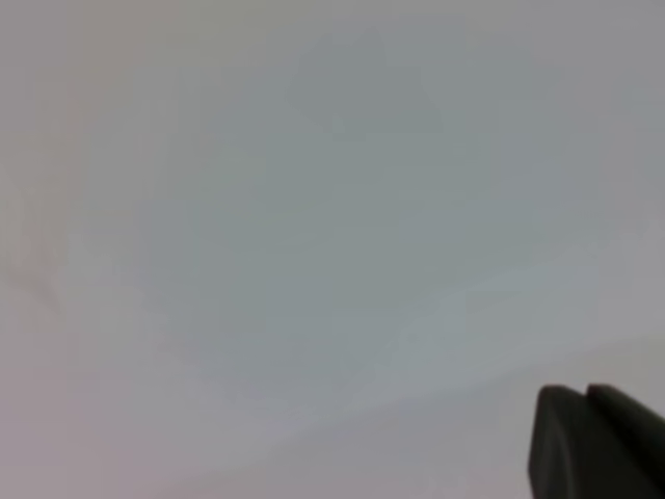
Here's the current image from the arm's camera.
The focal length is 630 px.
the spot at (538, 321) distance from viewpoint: 34.8cm.
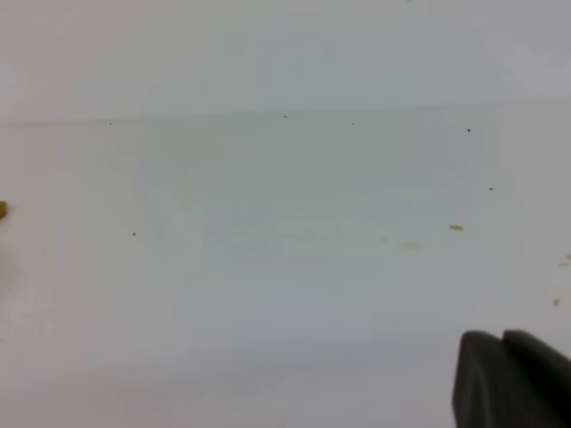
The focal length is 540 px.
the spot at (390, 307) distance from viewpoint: 31.0cm.
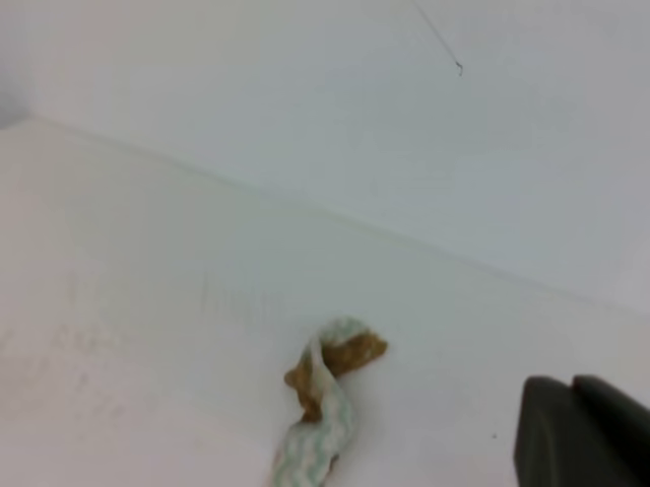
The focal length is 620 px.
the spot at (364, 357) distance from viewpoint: 51.2cm.
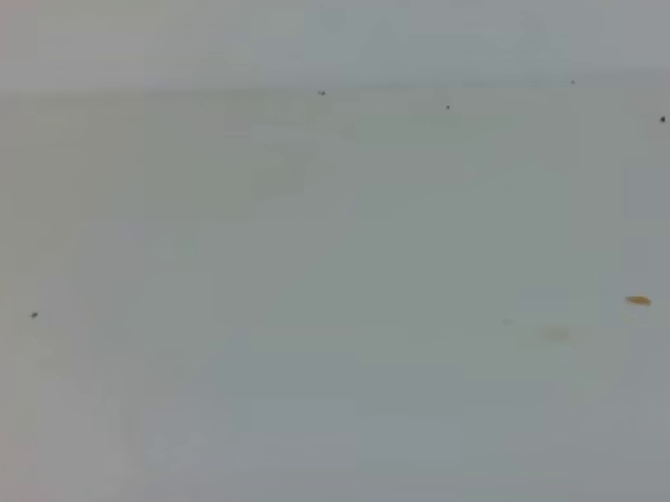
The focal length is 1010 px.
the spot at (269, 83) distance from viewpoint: 46.7cm.
